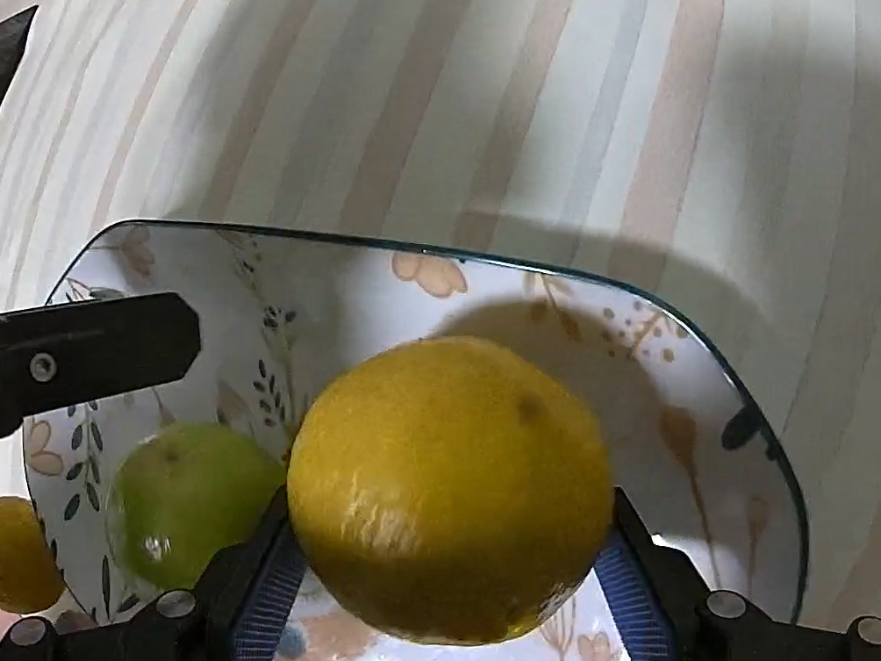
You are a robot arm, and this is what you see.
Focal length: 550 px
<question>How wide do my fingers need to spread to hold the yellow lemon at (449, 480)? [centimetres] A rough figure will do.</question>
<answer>roughly 6 centimetres</answer>
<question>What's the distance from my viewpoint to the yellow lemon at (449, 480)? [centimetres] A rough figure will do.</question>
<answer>roughly 8 centimetres</answer>
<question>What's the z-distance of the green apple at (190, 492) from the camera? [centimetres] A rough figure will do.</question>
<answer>roughly 11 centimetres</answer>
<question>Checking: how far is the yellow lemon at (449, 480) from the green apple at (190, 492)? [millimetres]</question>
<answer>roughly 64 millimetres</answer>
